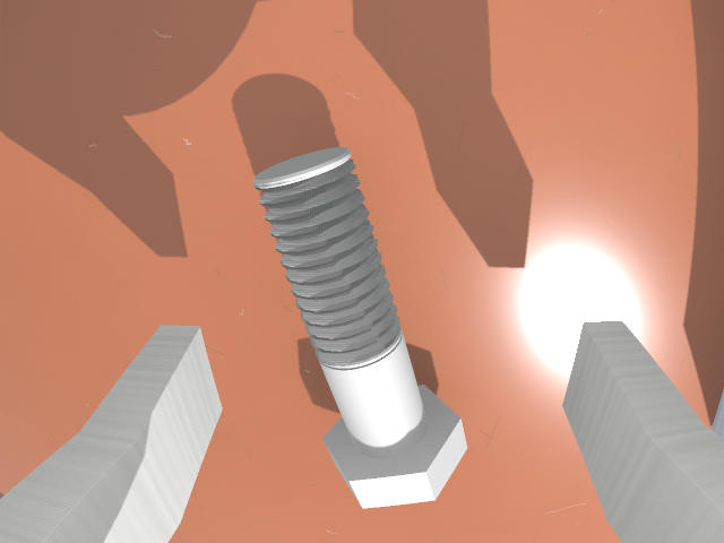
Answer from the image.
Does the spot at pixel (169, 259) appear deeper in the image than the bolt located at (358, 335)? Format: JSON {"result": true}
In this photo, does the spot at pixel (244, 196) lie less than 0.23 m from the point the shot was taken from? Format: JSON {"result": true}
Checking: how far is the spot at pixel (291, 353) from my camera right now? In metres, please. Format: JSON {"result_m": 0.126}
Estimate how far from the lens the spot at pixel (91, 11) is. In metres, please. Format: JSON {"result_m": 0.090}
